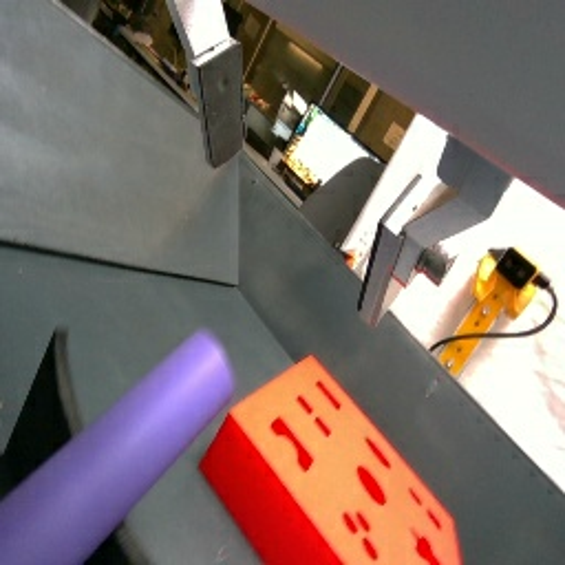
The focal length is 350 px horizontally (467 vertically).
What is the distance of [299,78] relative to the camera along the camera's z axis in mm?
4814

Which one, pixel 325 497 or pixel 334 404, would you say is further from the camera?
pixel 334 404

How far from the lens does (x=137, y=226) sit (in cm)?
43.3

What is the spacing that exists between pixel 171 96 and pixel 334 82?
455.8 centimetres

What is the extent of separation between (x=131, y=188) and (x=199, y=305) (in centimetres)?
14.6

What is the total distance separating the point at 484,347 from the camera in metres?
0.562

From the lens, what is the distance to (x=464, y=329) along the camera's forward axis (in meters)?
0.540

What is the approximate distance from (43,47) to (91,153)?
0.282ft

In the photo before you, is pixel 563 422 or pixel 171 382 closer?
pixel 171 382

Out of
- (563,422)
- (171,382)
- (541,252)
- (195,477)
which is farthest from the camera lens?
(541,252)

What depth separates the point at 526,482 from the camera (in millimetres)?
440

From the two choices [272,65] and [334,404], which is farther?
[272,65]

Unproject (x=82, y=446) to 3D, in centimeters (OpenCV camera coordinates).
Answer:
(-7.5, 4.8, 13.2)

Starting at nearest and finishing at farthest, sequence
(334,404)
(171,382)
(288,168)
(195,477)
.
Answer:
(171,382), (195,477), (334,404), (288,168)

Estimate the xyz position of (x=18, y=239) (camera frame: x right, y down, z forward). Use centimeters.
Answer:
(-23.4, -2.9, 31.0)

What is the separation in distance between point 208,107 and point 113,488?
126 mm

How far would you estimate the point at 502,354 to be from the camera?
55.2 centimetres

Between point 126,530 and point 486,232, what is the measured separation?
2.047 feet

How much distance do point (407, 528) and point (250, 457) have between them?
17.8 centimetres

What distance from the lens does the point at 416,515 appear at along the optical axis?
361 mm

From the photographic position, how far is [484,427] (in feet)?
1.531

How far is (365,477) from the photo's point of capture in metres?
0.360

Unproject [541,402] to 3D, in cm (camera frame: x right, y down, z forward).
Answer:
(40.6, 13.8, 52.0)
